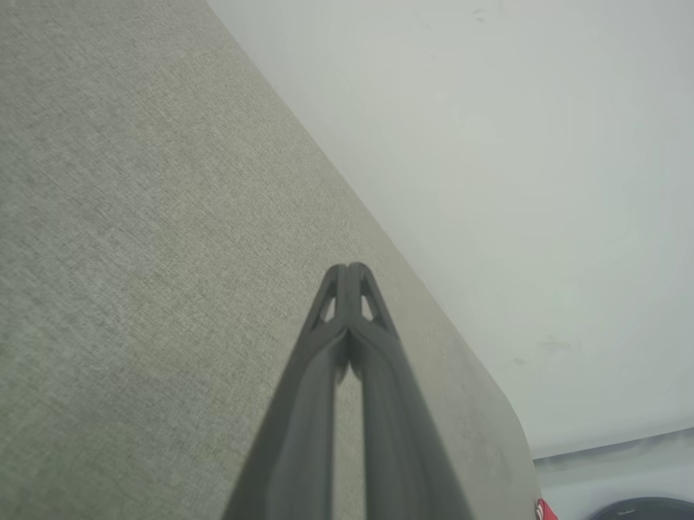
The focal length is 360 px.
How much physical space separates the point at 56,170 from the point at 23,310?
0.067 metres

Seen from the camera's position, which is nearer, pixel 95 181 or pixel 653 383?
pixel 95 181

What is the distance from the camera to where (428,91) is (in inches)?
21.77

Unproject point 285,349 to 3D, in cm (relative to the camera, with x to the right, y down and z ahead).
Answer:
(-3.9, 5.7, 23.1)

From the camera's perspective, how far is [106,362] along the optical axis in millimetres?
153

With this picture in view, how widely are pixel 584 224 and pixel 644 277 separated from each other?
7.78 inches

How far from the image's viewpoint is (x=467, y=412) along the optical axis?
1.403ft

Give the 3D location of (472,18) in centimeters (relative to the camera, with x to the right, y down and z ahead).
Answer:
(18.2, -35.2, 48.4)

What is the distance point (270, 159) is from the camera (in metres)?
0.306

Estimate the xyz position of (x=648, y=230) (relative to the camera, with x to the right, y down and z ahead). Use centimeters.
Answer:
(56.8, -5.5, 61.9)

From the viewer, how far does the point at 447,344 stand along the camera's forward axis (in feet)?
1.533

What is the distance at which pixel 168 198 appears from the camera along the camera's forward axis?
20.7 centimetres

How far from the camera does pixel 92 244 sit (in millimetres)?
165

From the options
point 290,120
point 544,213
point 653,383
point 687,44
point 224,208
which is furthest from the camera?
point 653,383

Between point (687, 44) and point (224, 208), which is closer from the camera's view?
point (224, 208)

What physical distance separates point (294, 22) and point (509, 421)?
718 millimetres

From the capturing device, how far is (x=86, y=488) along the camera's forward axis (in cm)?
13.5

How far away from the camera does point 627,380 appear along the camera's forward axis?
858 mm

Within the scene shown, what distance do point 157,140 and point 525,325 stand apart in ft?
2.722

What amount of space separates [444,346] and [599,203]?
429mm

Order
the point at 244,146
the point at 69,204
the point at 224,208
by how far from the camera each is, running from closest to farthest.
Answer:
the point at 69,204
the point at 224,208
the point at 244,146

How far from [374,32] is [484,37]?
0.542 feet

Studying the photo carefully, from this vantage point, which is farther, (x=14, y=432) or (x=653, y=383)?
(x=653, y=383)
